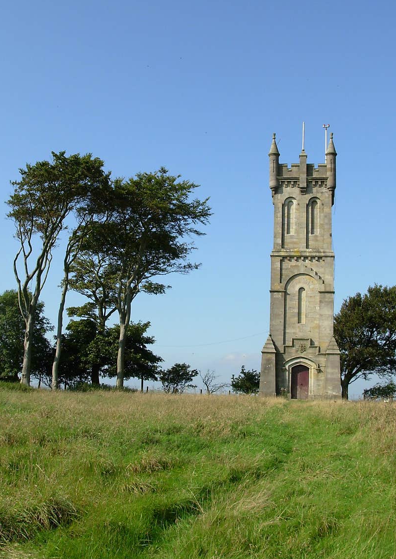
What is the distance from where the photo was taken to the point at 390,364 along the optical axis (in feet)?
163

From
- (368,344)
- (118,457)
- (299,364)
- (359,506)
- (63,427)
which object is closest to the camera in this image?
(359,506)

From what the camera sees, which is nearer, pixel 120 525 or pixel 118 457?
pixel 120 525

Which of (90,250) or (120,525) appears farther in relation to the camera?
(90,250)

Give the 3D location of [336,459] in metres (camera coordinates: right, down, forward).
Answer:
(2.94, 3.84, 11.09)

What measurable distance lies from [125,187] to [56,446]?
26.1m

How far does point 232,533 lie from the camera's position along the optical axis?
6863 mm

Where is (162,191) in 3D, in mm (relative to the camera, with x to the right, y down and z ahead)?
(-2451, -6020, 35582)

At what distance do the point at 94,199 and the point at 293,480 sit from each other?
26734 mm

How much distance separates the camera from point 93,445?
36.0 ft

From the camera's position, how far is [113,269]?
134 ft

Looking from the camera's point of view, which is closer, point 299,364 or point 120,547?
point 120,547

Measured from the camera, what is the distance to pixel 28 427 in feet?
38.7

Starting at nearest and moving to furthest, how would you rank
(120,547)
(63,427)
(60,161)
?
(120,547), (63,427), (60,161)

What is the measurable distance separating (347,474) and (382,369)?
43418 mm

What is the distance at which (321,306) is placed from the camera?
3853cm

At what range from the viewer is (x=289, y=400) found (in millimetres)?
30406

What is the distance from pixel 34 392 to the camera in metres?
25.1

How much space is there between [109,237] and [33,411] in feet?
76.4

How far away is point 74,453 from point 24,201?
24.3 m

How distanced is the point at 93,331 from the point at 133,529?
3635cm

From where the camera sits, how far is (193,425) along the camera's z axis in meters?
13.4

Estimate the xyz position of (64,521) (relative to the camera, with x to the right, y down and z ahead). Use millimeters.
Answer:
(-1845, 3346, 7127)
